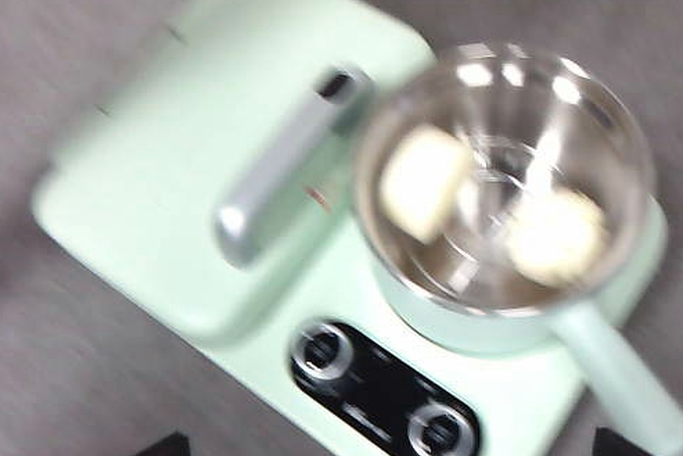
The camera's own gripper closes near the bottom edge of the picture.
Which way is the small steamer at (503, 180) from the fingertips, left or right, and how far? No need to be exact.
67 mm right
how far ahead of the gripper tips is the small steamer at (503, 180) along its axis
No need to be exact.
approx. 271 mm
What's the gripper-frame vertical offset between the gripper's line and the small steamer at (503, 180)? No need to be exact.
4 mm up
